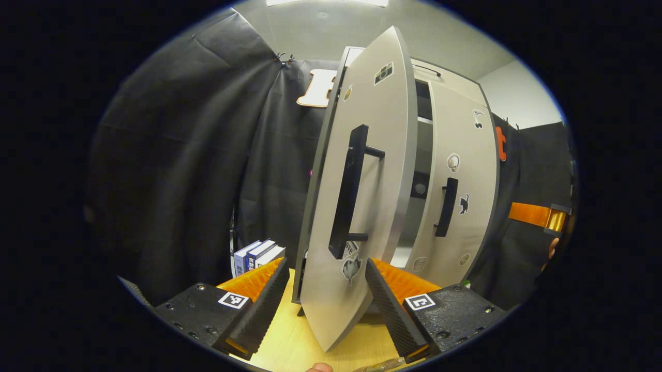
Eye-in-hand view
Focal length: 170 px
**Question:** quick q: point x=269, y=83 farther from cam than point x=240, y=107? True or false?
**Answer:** true

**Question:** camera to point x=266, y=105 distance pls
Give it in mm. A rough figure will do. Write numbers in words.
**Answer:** six hundred eighty millimetres

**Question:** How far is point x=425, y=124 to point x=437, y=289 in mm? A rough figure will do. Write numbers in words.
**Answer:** four hundred fifty-one millimetres

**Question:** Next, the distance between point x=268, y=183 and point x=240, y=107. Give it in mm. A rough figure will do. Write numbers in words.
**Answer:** four hundred six millimetres

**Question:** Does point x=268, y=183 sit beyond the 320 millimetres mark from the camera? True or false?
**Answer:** true

